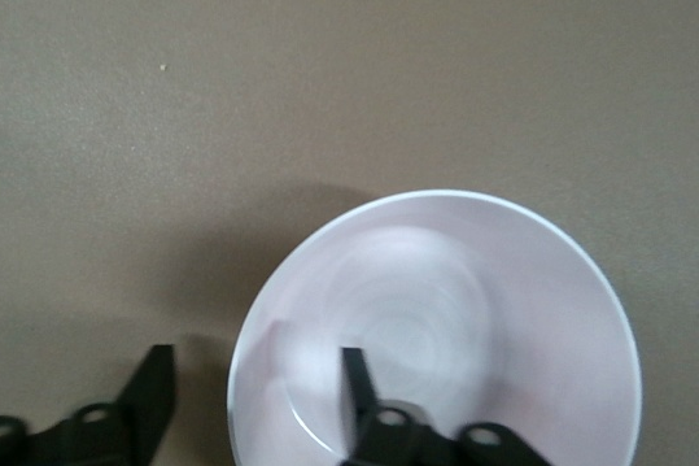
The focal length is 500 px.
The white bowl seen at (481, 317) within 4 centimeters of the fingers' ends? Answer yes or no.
no

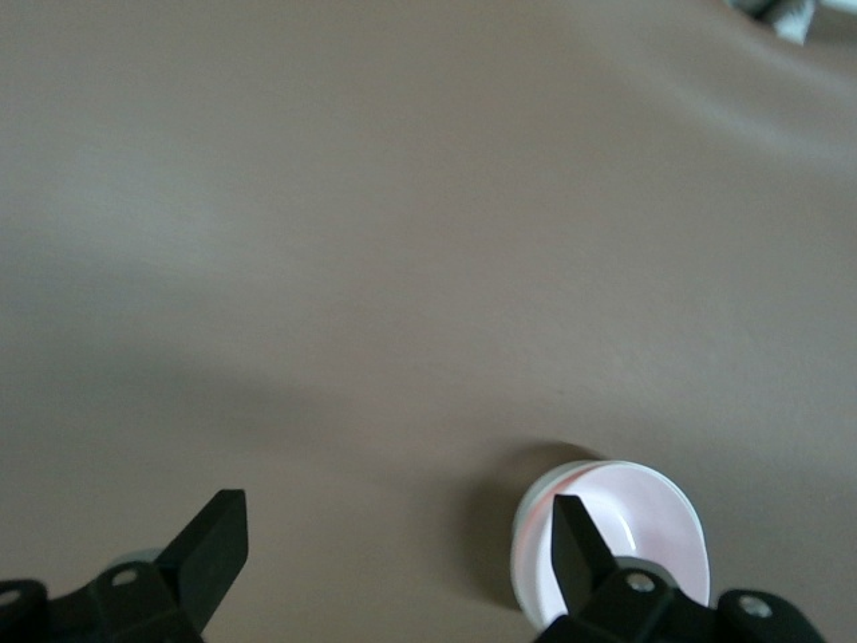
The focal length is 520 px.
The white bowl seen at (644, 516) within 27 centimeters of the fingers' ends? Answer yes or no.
yes

